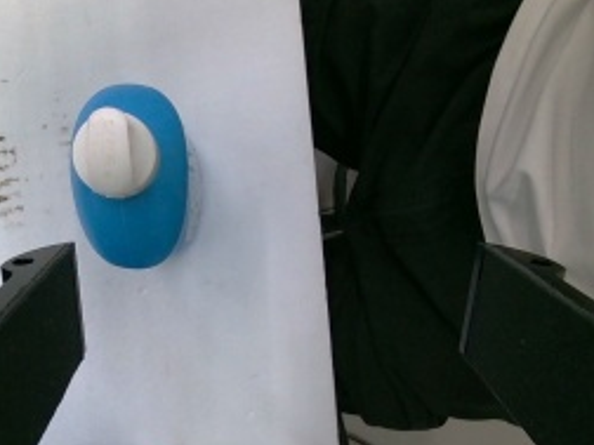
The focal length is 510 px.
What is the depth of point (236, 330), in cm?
39.6
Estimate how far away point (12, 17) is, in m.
0.376
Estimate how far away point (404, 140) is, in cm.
40.1
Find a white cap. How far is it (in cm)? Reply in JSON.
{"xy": [116, 151], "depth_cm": 19.1}
